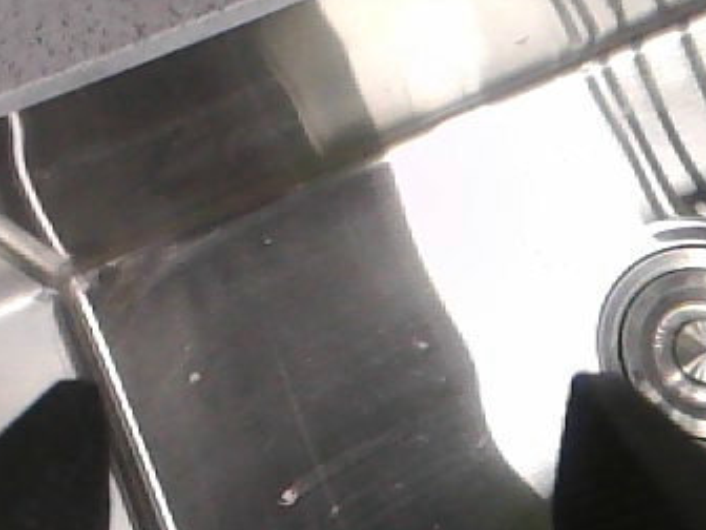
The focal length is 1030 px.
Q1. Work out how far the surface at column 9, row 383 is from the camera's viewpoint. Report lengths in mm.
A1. 360 mm.

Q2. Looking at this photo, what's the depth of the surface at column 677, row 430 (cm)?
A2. 10.3 cm.

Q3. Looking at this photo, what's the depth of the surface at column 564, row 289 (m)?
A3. 0.538 m.

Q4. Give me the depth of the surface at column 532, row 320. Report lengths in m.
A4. 0.534 m.

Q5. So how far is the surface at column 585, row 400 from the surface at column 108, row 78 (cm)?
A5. 26.3 cm.

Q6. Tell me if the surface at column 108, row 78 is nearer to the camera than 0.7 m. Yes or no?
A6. Yes.

